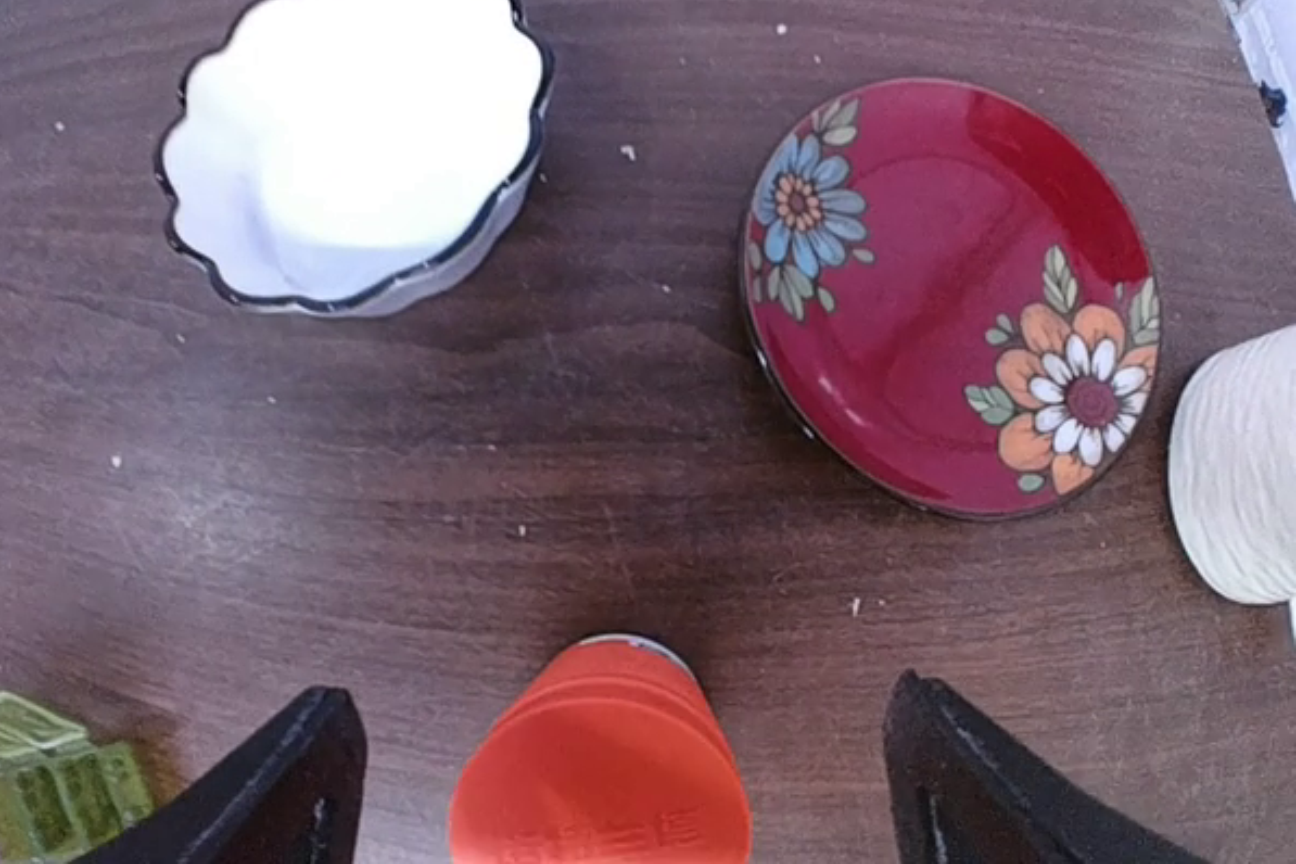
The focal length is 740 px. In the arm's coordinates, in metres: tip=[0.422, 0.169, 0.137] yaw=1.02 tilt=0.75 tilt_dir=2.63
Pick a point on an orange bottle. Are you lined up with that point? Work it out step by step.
Orange bottle: pixel (608, 765)
Where the gripper would land, going straight down: (628, 710)
Error right in the picture ≈ -0.004 m
Error up in the picture ≈ -0.009 m
Picture right, in the arm's axes = (cos(yaw), sin(yaw)) = (cos(1.02), sin(1.02)) = (0.523, 0.852)
Picture up, in the arm's axes = (-sin(yaw), cos(yaw)) = (-0.852, 0.523)
Move = error right · picture right + error up · picture up = -0.004 · (0.523, 0.852) + (-0.009) · (-0.852, 0.523) = (0.006, -0.008) m
Target = tip + move = (0.422, 0.169) + (0.006, -0.008) = (0.428, 0.161) m
Length of the move = √(0.006² + (-0.008)²) = 0.010 m
Lined up (within 0.02 m)? 0.010 < 0.02, so yes
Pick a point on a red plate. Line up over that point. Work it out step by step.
Red plate: pixel (951, 298)
Where the gripper would land, going straight down: (628, 710)
Error right in the picture ≈ 0.109 m
Error up in the picture ≈ 0.108 m
Picture right, in the arm's axes = (cos(yaw), sin(yaw)) = (cos(1.02), sin(1.02)) = (0.523, 0.852)
Picture up, in the arm's axes = (-sin(yaw), cos(yaw)) = (-0.852, 0.523)
Move = error right · picture right + error up · picture up = 0.109 · (0.523, 0.852) + 0.108 · (-0.852, 0.523) = (-0.035, 0.149) m
Target = tip + move = (0.422, 0.169) + (-0.035, 0.149) = (0.387, 0.318) m
Length of the move = √((-0.035)² + 0.149²) = 0.153 m
Lined up already (within 0.02 m)? 0.153 ≥ 0.02, so no
